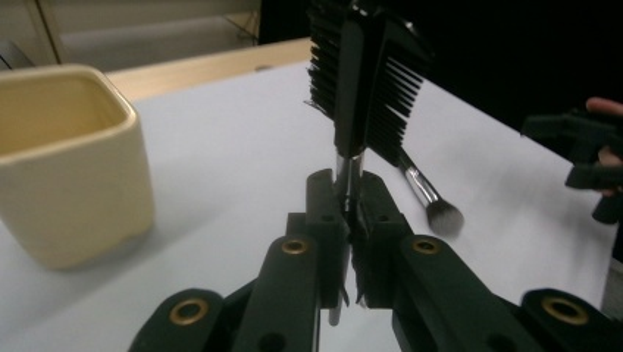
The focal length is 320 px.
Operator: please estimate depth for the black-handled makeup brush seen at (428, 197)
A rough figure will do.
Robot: From the lens, the black-handled makeup brush seen at (428, 197) is about 35 centimetres away.
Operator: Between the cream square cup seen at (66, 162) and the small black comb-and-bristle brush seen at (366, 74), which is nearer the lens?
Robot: Of the small black comb-and-bristle brush seen at (366, 74) and the cream square cup seen at (66, 162), the shallower in depth is the small black comb-and-bristle brush.
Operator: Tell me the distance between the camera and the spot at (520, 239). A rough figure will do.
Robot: The camera is separated from the spot at (520, 239) by 36 centimetres.
